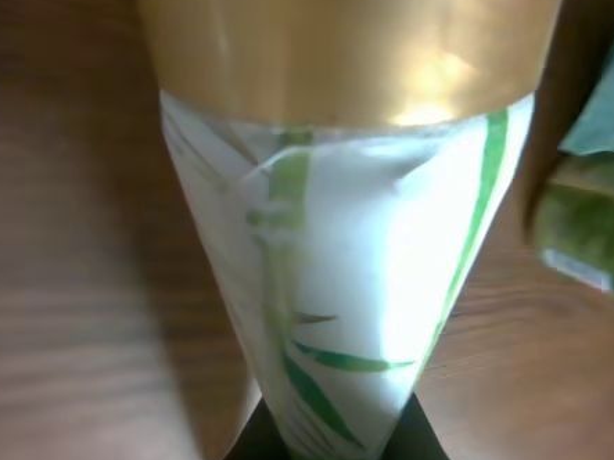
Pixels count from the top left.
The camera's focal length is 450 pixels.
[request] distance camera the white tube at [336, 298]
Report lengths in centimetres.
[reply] roughly 7.1 centimetres
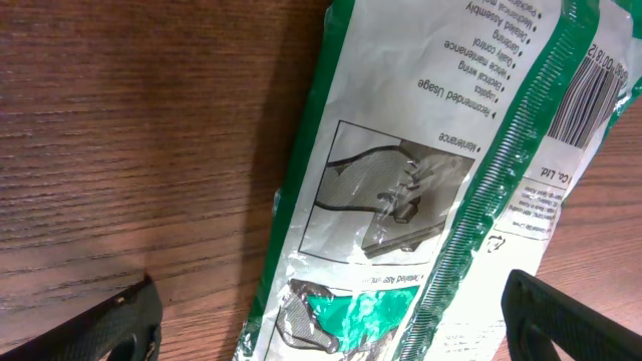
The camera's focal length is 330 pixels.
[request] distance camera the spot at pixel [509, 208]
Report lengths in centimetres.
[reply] roughly 12.0 centimetres
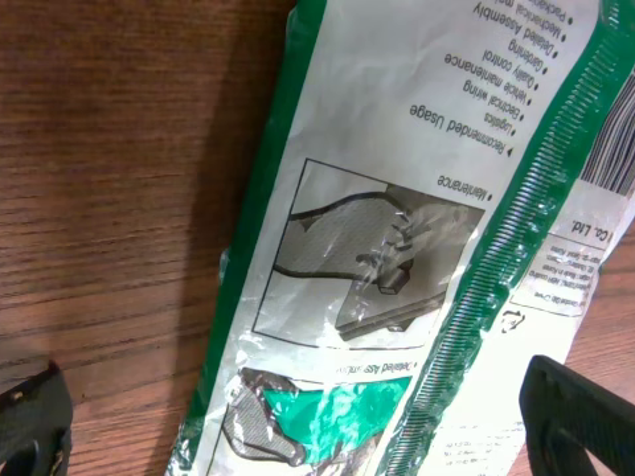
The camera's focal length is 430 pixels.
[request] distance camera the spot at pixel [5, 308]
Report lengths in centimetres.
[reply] roughly 8.5 centimetres
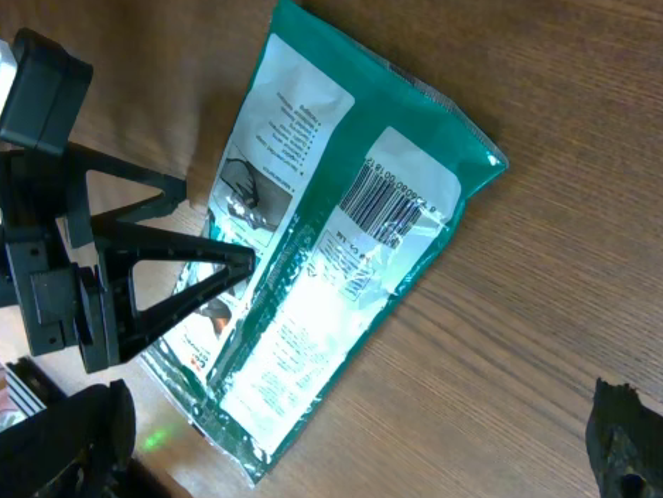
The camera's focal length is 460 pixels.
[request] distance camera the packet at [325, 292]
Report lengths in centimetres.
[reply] roughly 25.3 centimetres
